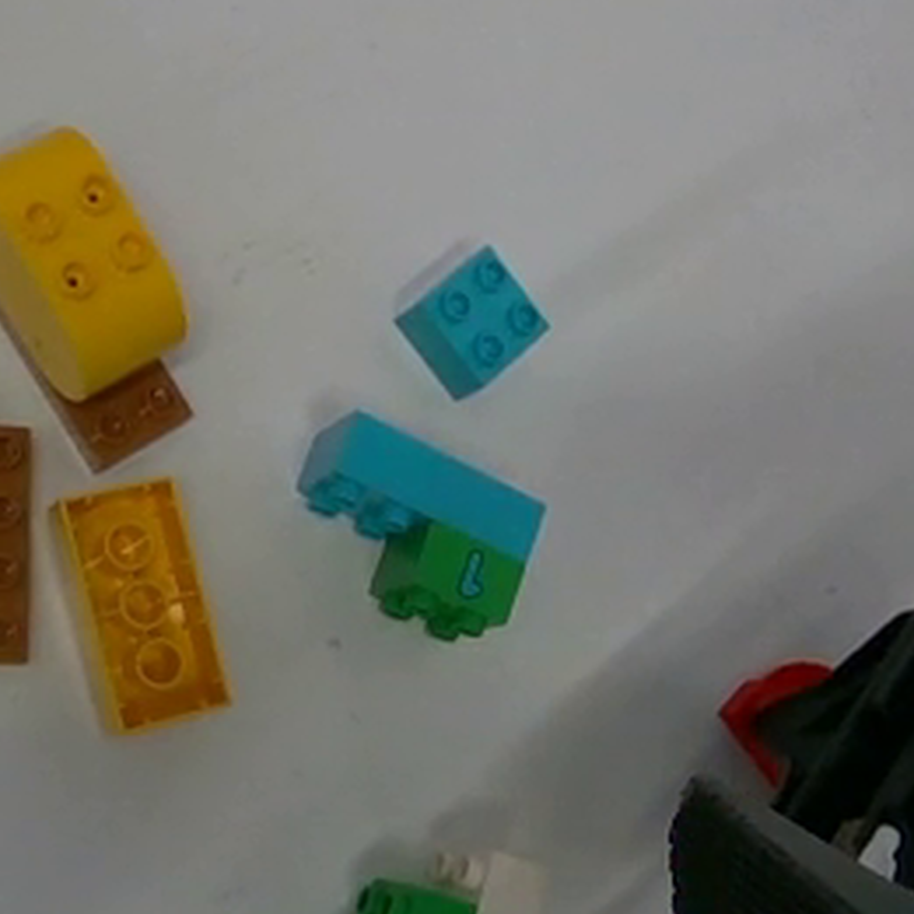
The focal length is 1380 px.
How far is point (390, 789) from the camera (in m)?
0.402
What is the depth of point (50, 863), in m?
0.365
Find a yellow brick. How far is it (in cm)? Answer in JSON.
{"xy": [75, 274], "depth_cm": 33.2}
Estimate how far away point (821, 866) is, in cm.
11.3
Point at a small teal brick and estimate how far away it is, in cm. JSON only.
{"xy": [474, 323], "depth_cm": 40.5}
